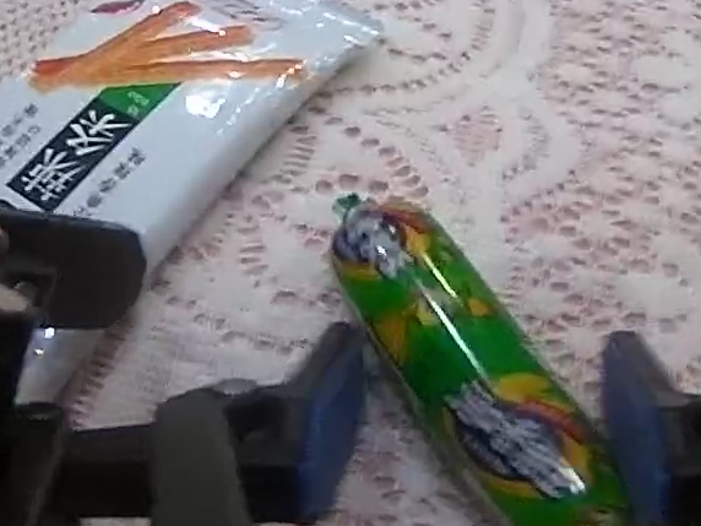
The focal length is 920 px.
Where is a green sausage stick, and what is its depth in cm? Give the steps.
Pixel: (510, 429)
Edges: (430, 437), (534, 358)
Apparent size = √((534 − 430)² + (437 − 358)²) = 131 px
Real size ≈ 2.2 cm
Depth = focal length × real size ÷ apparent size = 920 × 2.2 ÷ 131 = 15.5 cm
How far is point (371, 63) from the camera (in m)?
0.22
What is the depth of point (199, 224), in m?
0.18
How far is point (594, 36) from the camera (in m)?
0.24
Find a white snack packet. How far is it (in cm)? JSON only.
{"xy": [163, 91], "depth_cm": 19.2}
